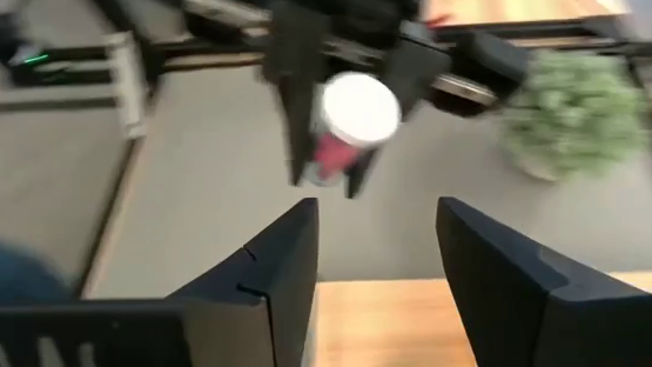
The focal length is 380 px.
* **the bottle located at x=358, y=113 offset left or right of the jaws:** Left: 0.8 cm.
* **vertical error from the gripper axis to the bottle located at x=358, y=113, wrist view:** Up: 2.0 cm.
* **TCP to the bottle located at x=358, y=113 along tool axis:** 4.5 cm.
